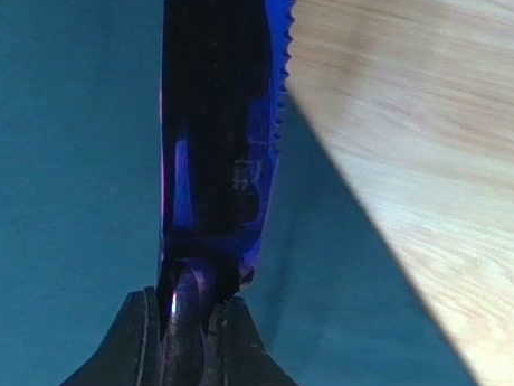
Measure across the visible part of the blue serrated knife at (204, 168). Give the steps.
True size ≈ 1.9 cm
Edge pixels: (162, 167), (274, 171)
Apparent size = √((274 - 162)² + (171 - 167)²) = 112 px
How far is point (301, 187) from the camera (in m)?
0.166
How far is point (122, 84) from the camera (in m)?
0.160
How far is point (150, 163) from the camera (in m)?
0.172
